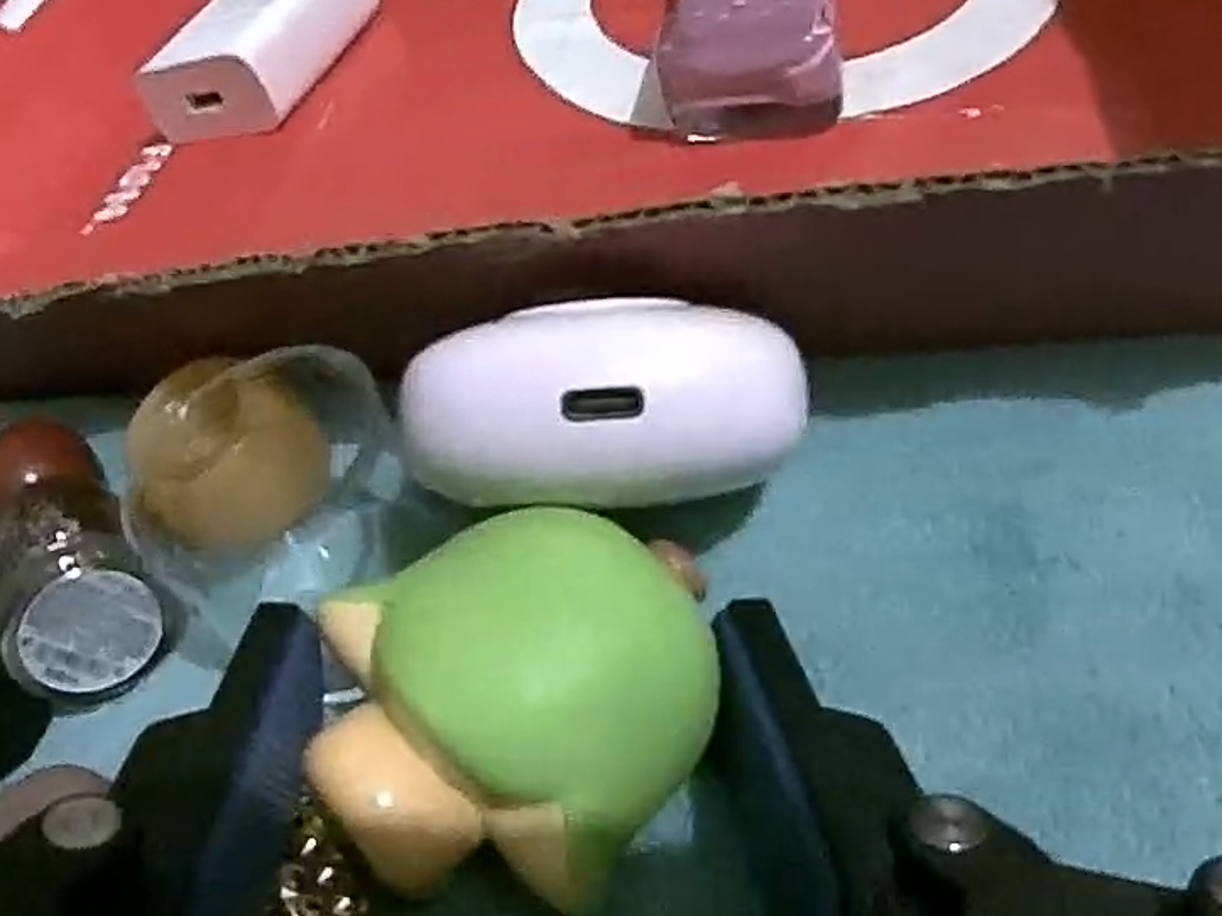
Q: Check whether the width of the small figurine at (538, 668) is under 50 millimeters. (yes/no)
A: Yes.
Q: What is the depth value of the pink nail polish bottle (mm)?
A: Approximately 180 millimeters.
